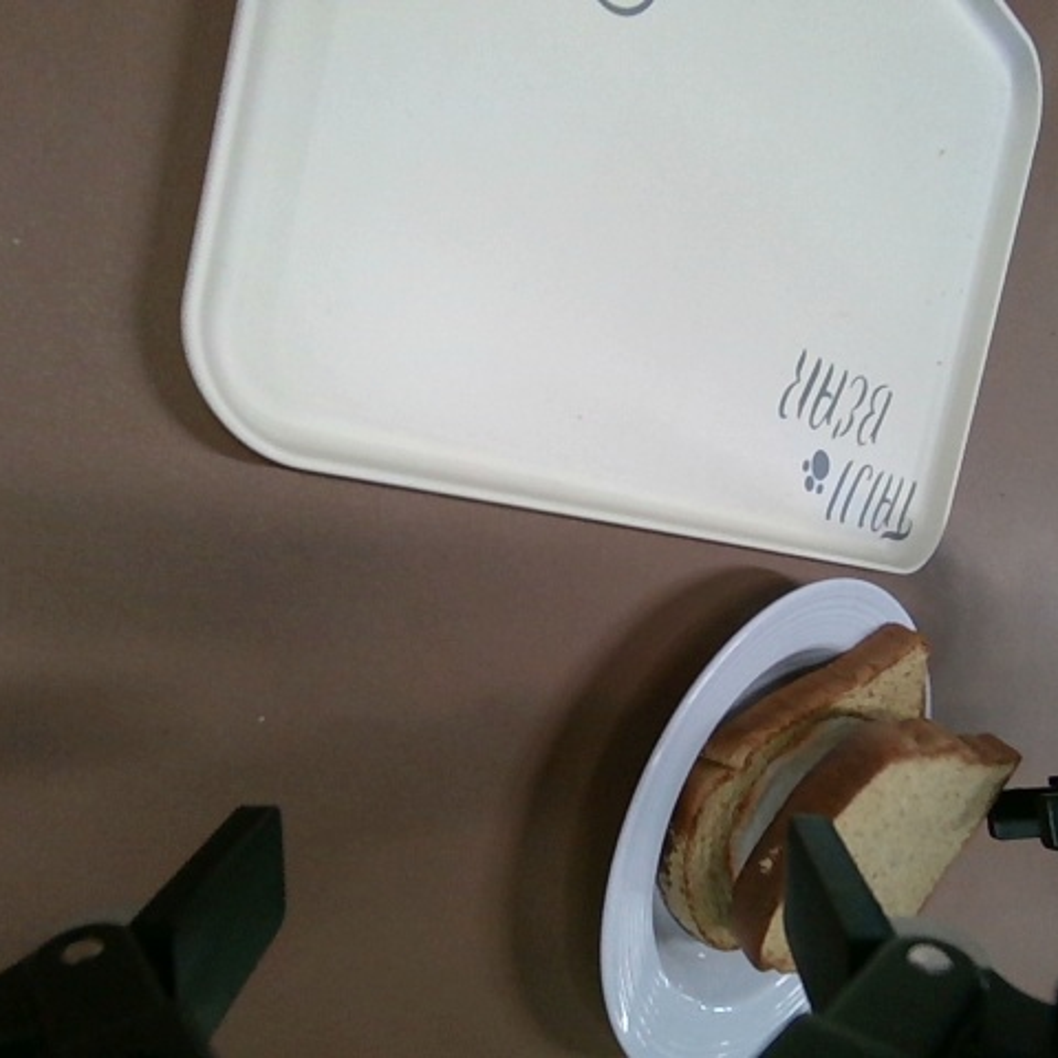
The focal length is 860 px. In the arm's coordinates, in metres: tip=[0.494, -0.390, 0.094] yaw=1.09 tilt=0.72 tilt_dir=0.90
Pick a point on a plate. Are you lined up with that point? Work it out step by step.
Plate: at (682, 997)
Spot straight below the gripper: (316, 707)
Gap right in the picture ≈ 0.127 m
Gap up in the picture ≈ -0.154 m
Picture right, in the arm's axes = (cos(yaw), sin(yaw)) = (cos(1.09), sin(1.09)) = (0.462, 0.887)
Picture up, in the arm's axes = (-sin(yaw), cos(yaw)) = (-0.887, 0.462)
Move = gap right · picture right + gap up · picture up = 0.127 · (0.462, 0.887) + (-0.154) · (-0.887, 0.462) = (0.195, 0.042) m
Target = tip + move = (0.494, -0.390) + (0.195, 0.042) = (0.689, -0.348) m
Distance to move = √(0.195² + 0.042²) = 0.199 m
Lined up (within 0.02 m)? 0.199 ≥ 0.02, so no
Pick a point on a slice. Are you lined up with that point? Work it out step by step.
Slice: at (873, 682)
Spot straight below the gripper: (316, 707)
Gap right in the picture ≈ 0.220 m
Gap up in the picture ≈ -0.041 m, after correcting for the viewing angle (in raw pixels, the point is above the landing spot)
Picture right, in the arm's axes = (cos(yaw), sin(yaw)) = (cos(1.09), sin(1.09)) = (0.462, 0.887)
Picture up, in the arm's axes = (-sin(yaw), cos(yaw)) = (-0.887, 0.462)
Move = gap right · picture right + gap up · picture up = 0.220 · (0.462, 0.887) + (-0.041) · (-0.887, 0.462) = (0.138, 0.176) m
Target = tip + move = (0.494, -0.390) + (0.138, 0.176) = (0.632, -0.214) m
Distance to move = √(0.138² + 0.176²) = 0.224 m
Lined up (within 0.02 m)? 0.224 ≥ 0.02, so no
